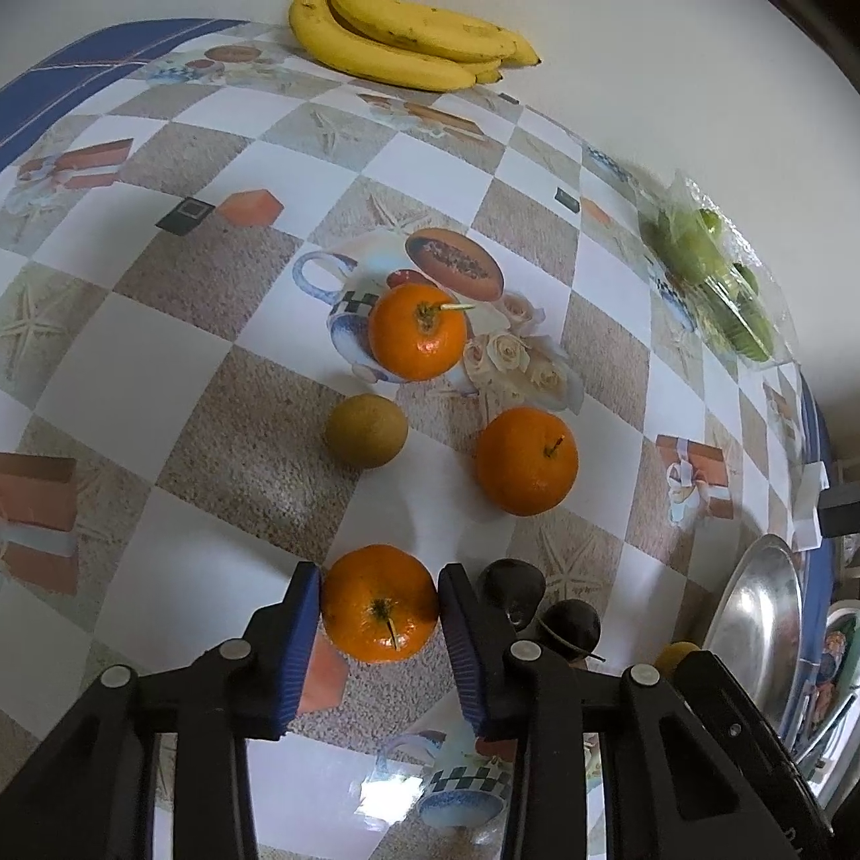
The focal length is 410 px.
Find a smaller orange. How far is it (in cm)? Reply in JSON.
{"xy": [417, 339], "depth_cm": 13.4}
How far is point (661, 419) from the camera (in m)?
0.195
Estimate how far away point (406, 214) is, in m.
0.179
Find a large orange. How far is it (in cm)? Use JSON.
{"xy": [376, 595], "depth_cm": 11.3}
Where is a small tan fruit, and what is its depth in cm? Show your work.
Position in the image: (366, 431)
Edges: (331, 413), (400, 448)
Span in pixels = √((400 - 331)² + (448 - 413)²) = 77 px
Actual span ≈ 2.6 cm
Depth = focal length × actual span / span in pixels = 410 × 2.6 / 77 = 13.8 cm
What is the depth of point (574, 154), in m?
0.252
